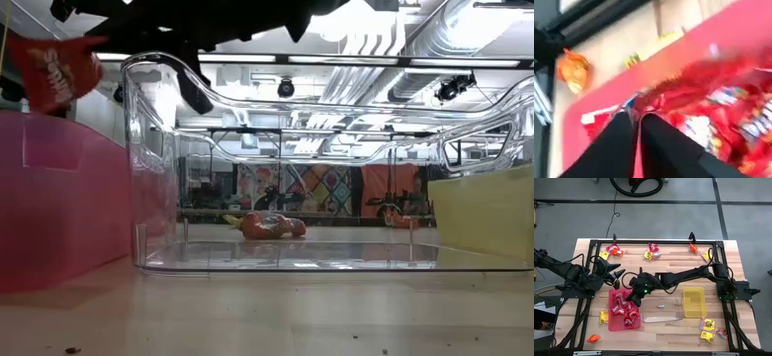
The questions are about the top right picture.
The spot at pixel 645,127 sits 0.095 meters from the camera.
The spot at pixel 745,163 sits 0.223 meters from the camera.
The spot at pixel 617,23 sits 0.424 meters from the camera.
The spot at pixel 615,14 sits 0.417 meters from the camera.
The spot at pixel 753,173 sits 0.216 meters from the camera.
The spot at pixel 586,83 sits 0.402 meters from the camera.
